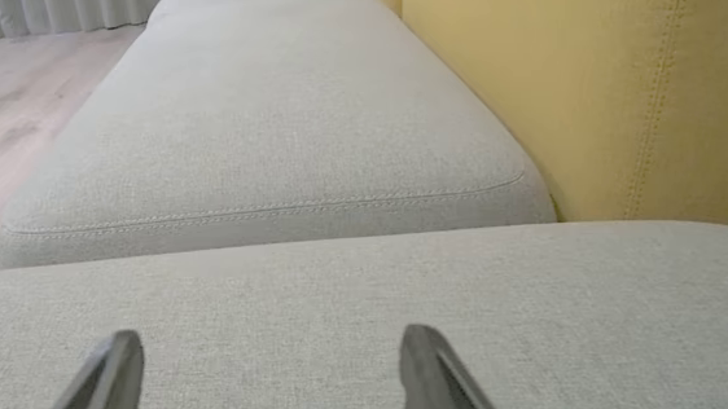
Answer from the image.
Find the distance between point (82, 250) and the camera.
Approximately 56.2 centimetres
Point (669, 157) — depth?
Approximately 57.6 centimetres
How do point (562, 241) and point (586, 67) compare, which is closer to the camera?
Point (562, 241)
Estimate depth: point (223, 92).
Approximately 78.0 centimetres
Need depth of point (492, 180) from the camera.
Approximately 62.5 centimetres
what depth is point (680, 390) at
Approximately 29.6 centimetres
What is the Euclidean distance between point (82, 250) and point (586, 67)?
Approximately 48.8 centimetres
